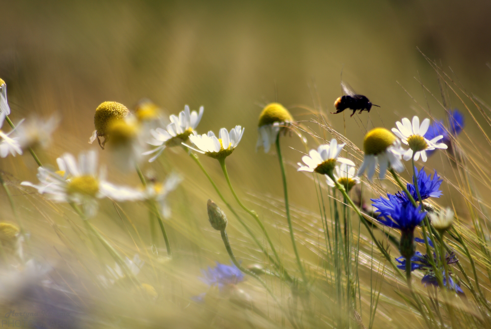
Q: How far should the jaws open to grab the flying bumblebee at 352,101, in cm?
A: 1.1
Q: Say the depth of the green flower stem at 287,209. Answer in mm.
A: 110
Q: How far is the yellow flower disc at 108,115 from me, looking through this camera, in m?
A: 0.104
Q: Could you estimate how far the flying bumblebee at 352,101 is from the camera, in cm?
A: 15.1
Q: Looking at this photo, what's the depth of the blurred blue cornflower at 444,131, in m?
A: 0.142
